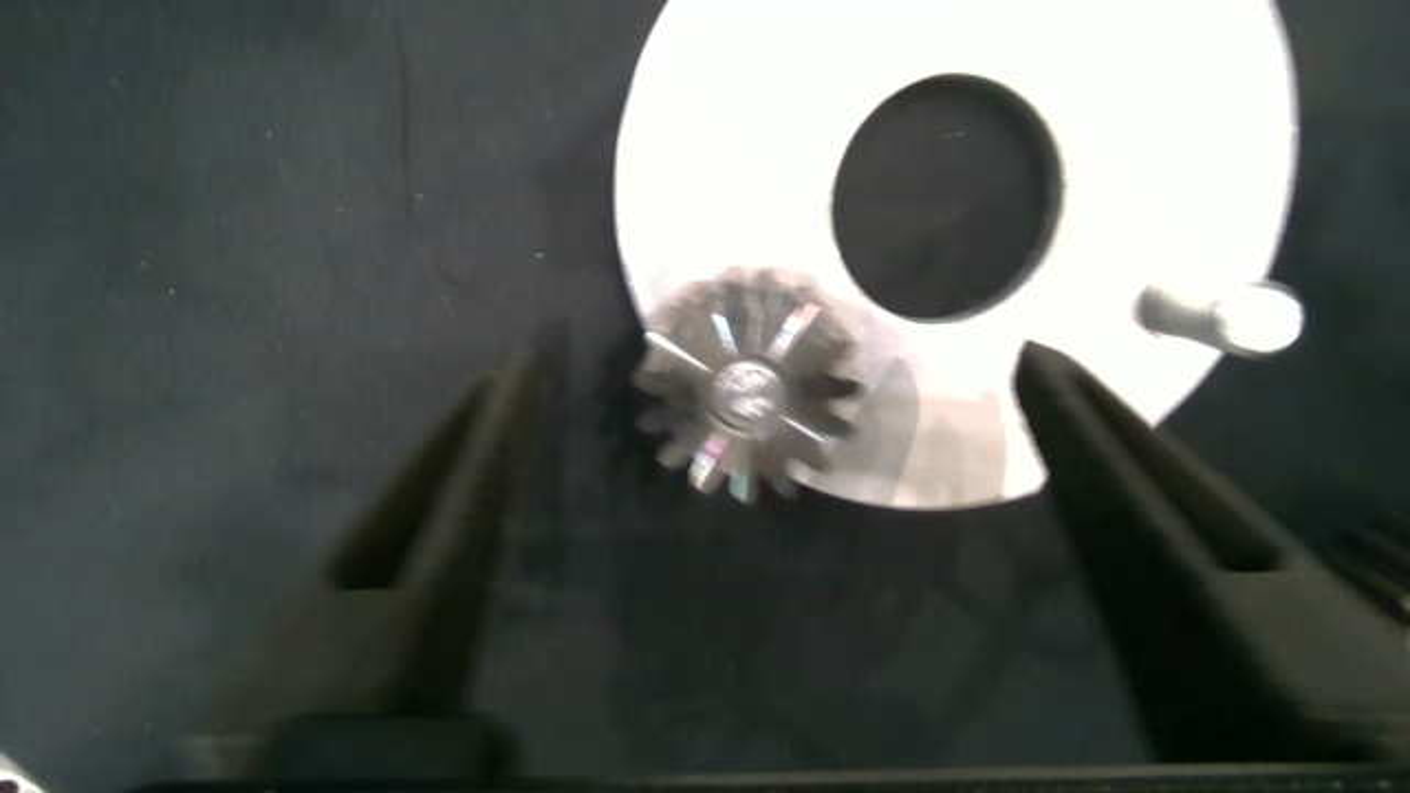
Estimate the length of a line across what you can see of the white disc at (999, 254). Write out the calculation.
True span: about 13.5 cm
Opposite edges: (622, 254), (1272, 254)
Span in pixels = 1272 - 622 = 650 px
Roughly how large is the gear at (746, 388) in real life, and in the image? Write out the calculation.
True span: about 4.4 cm
Opposite edges: (740, 275), (752, 502)
Span in pixels = sqrt((752 - 740)^2 + (502 - 275)^2) = 227 px
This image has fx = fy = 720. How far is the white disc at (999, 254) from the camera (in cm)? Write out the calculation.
Distance = focal length * true span / span in pixels = 720 * 13.5 / 650 = 15.0 cm
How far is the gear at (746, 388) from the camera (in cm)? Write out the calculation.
Distance = focal length * true span / span in pixels = 720 * 4.4 / 227 = 14.0 cm
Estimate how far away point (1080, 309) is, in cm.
15.2
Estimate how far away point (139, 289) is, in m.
0.162
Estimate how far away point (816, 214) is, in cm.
14.7
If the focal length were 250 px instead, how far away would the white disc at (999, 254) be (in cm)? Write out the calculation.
Distance = focal length * true span / span in pixels = 250 * 13.5 / 650 = 5.2 cm
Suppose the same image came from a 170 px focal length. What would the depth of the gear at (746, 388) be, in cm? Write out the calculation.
Distance = focal length * true span / span in pixels = 170 * 4.4 / 227 = 3.3 cm
